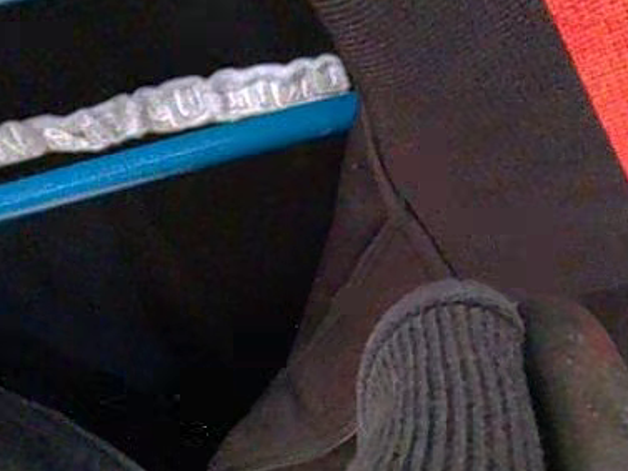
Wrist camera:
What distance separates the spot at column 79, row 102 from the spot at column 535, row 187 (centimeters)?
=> Around 11.0 cm.
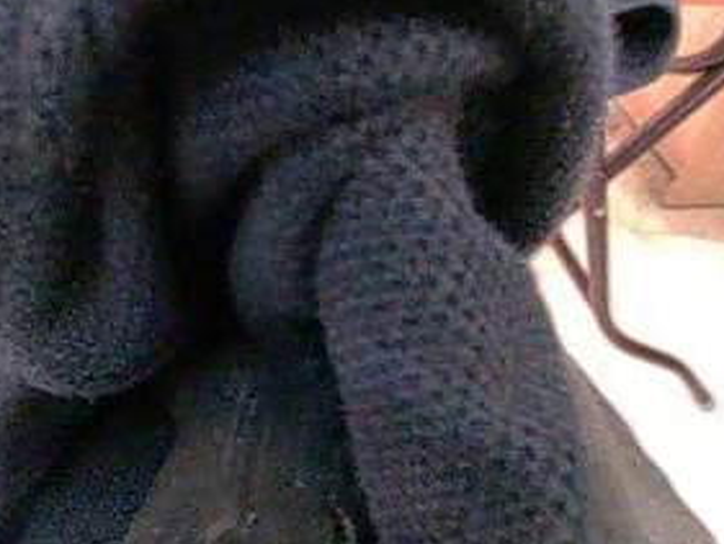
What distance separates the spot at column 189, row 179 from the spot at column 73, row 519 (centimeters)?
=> Around 5.0 cm.
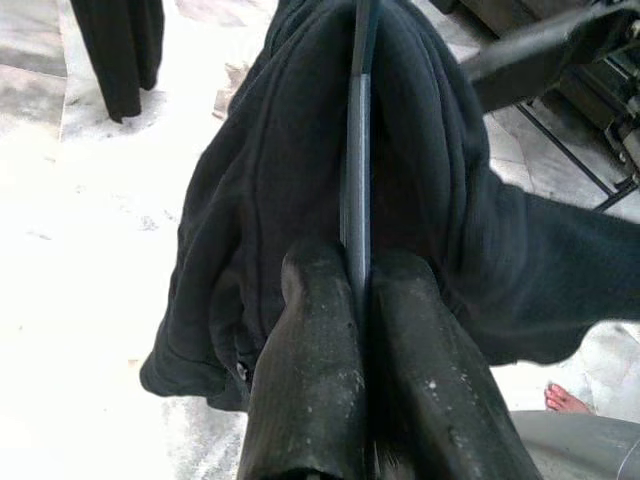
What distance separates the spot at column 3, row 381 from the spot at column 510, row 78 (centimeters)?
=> Around 83.5 cm.
